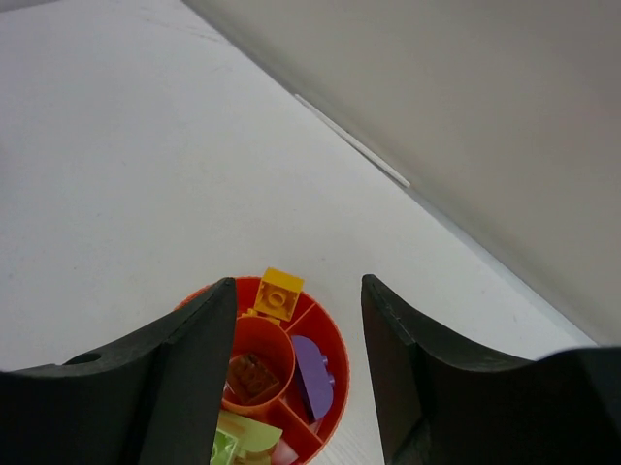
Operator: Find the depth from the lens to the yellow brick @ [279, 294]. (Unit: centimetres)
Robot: 30.0 centimetres, roughly.
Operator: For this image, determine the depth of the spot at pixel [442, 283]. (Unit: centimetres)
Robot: The spot at pixel [442, 283] sits about 45.7 centimetres away.
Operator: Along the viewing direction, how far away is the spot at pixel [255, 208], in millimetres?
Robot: 474 millimetres or so.
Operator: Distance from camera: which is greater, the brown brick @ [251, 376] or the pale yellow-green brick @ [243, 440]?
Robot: That's the brown brick.
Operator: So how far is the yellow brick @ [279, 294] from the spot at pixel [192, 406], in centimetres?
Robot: approx 20.6 centimetres
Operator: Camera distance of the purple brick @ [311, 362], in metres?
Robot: Close to 0.290 metres.
